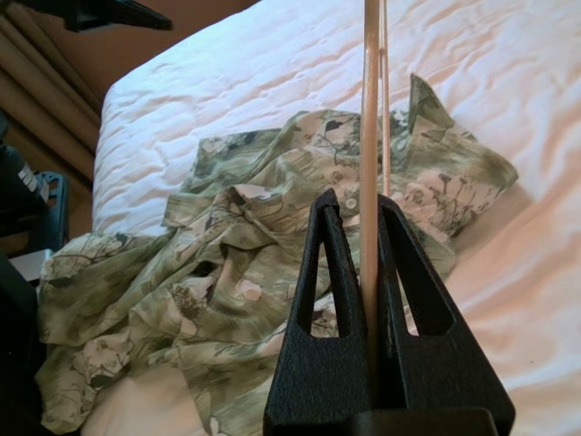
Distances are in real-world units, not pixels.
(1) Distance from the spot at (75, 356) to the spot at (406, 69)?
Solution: ~55.0cm
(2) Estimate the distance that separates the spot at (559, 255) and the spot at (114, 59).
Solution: That's roughly 169.5cm.
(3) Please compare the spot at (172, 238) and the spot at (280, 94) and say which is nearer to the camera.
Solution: It looks like the spot at (172, 238) is nearer.
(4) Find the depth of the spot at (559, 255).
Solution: The spot at (559, 255) sits about 34.4cm away.
